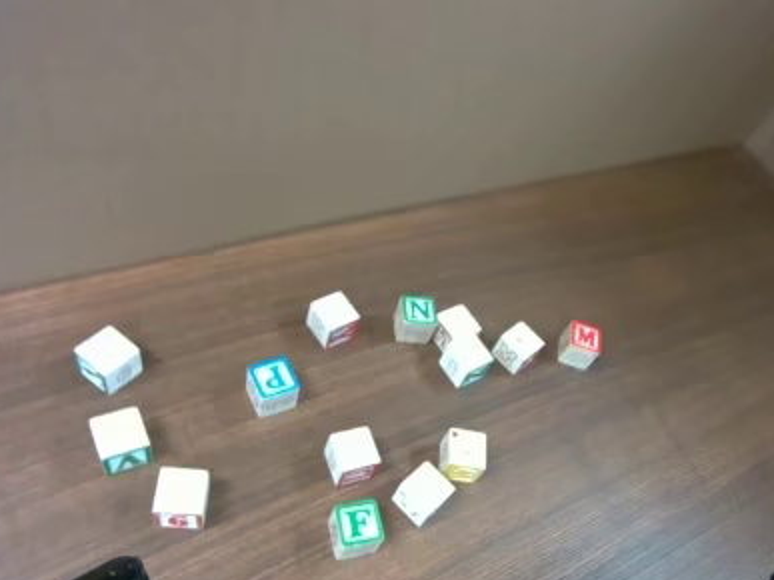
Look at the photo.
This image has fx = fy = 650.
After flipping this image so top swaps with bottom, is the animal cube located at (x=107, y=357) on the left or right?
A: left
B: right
A
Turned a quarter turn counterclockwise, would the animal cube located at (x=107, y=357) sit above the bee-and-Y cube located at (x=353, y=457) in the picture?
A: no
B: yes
A
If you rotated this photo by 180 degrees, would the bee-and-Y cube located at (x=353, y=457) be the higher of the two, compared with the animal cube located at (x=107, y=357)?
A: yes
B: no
A
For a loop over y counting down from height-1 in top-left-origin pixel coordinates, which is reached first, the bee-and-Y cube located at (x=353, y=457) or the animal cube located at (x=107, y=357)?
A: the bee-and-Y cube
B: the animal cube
A
